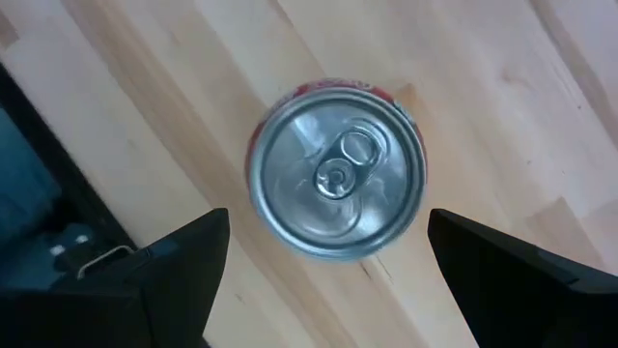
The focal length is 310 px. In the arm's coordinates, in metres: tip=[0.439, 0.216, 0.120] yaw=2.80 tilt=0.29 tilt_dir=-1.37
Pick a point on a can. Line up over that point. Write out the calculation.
Can: at (335, 163)
Spot straight below the gripper: (337, 224)
Offset right in the image: about 0.000 m
Offset up in the image: about 0.021 m
Image right, in the arm's axes = (cos(yaw), sin(yaw)) = (cos(2.80), sin(2.80)) = (-0.942, 0.335)
Image up, in the arm's axes = (-sin(yaw), cos(yaw)) = (-0.335, -0.942)
Move = offset right * image right + offset up * image up = 0.000 * (-0.942, 0.335) + 0.021 * (-0.335, -0.942) = (-0.007, -0.020) m
New position = tip + move = (0.439, 0.216) + (-0.007, -0.020) = (0.432, 0.196) m
Length of the move = sqrt((-0.007)^2 + (-0.020)^2) = 0.021 m
Lined up to begin with (within 0.02 m)? 0.021 >= 0.02, so no
